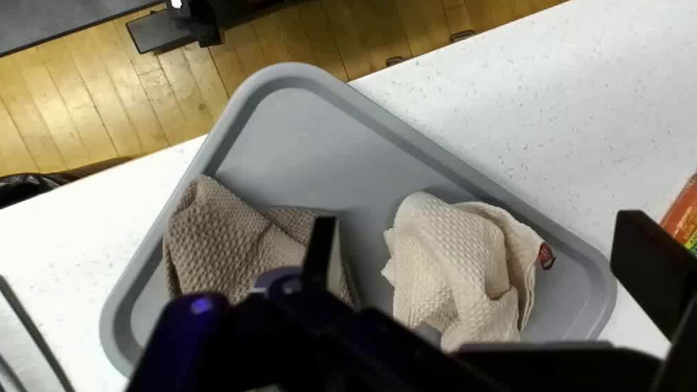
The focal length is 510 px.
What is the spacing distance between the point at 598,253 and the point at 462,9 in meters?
1.00

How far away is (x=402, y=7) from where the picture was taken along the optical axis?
4.228ft

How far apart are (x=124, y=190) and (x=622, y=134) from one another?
0.45m

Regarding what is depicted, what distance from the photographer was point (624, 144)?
1.563 ft

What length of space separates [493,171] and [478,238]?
91 mm

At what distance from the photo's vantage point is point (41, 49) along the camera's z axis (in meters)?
1.21

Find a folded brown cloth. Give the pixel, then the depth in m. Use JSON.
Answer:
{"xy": [229, 238], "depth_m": 0.404}

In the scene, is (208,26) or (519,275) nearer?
(519,275)

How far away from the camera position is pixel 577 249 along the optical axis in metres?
0.47

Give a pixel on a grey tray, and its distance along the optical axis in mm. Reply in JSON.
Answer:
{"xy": [319, 141], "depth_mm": 437}

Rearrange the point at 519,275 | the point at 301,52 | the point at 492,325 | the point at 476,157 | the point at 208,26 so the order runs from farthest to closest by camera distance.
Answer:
1. the point at 301,52
2. the point at 208,26
3. the point at 476,157
4. the point at 519,275
5. the point at 492,325

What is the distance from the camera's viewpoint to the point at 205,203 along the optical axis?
39.8 cm

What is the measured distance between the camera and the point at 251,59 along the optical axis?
50.07 inches

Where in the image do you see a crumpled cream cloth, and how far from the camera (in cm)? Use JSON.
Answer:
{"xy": [449, 266], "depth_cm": 38.7}

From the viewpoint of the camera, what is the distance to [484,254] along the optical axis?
396 millimetres

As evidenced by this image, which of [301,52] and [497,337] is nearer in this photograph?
[497,337]

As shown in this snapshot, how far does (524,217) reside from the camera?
0.46 meters

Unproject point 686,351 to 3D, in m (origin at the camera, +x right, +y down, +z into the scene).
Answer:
(0.055, 0.025, 0.080)

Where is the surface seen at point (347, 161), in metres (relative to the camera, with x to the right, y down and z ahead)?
(0.000, -0.030, 0.444)

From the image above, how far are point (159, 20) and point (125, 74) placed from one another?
0.594 feet
